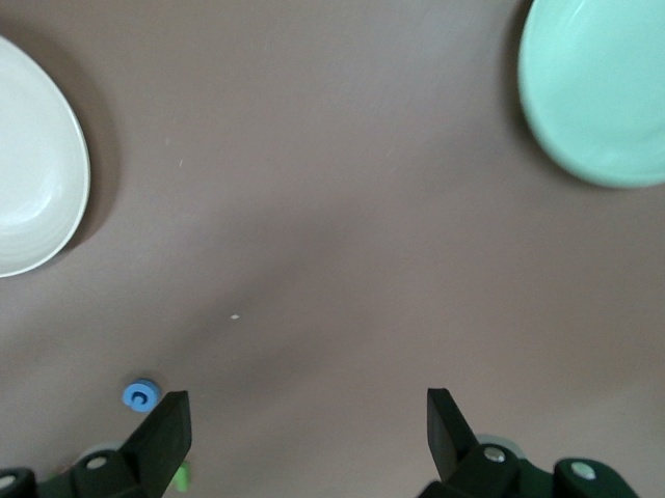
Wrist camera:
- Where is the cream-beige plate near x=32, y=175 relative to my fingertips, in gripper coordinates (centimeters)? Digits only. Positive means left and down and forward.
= 24.0, -10.2, 18.4
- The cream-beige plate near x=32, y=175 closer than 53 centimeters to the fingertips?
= Yes
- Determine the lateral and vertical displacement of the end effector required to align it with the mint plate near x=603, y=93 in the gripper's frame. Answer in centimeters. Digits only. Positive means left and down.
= -22.8, -16.7
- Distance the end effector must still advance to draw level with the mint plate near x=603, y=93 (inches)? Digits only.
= 6.9
